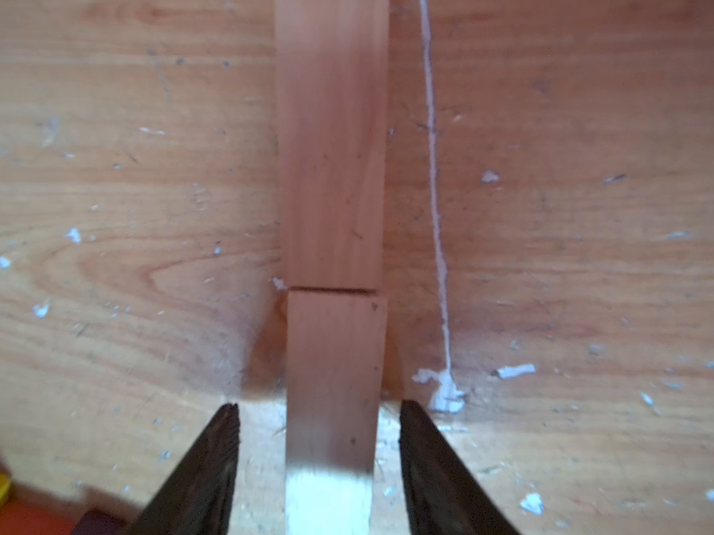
**In this wrist-cam shot, should you move up or down to point straight at the plain plank seen at 323,503?**
down

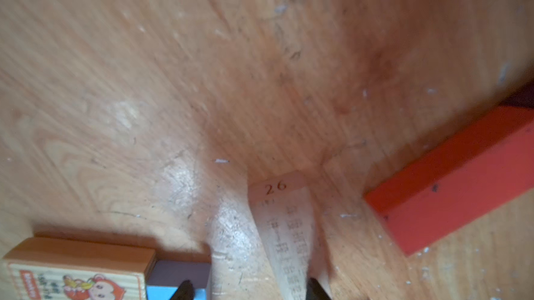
**In this wrist-cam shot, should you move up or down to point straight at the red block seen at 477,171?**
up

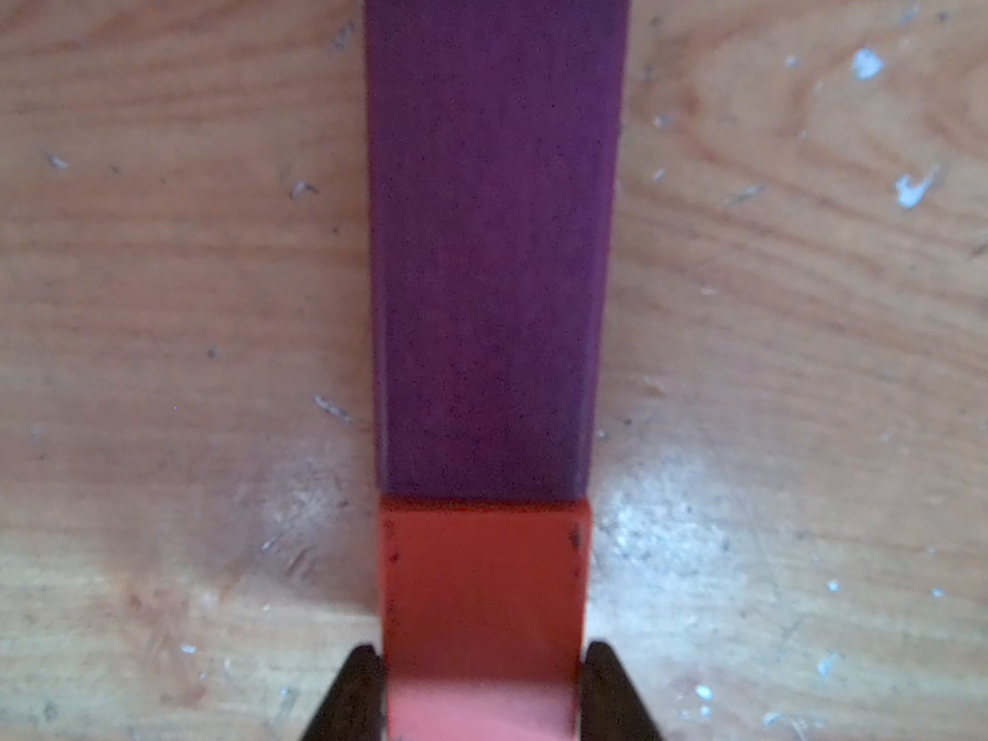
**In this wrist-cam shot, should you move up or down to point straight at the orange block seen at 483,567?**
up

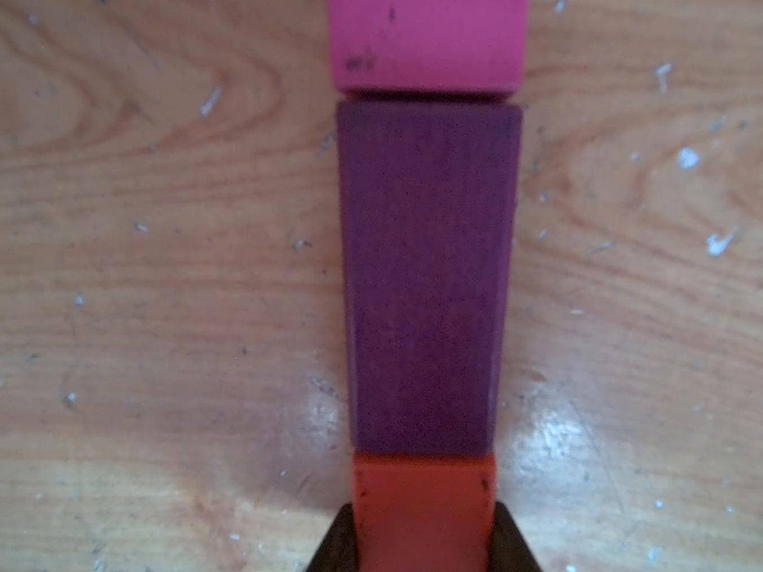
**In this wrist-cam shot, should you move up or down to point straight at the magenta block seen at 417,33?**
up

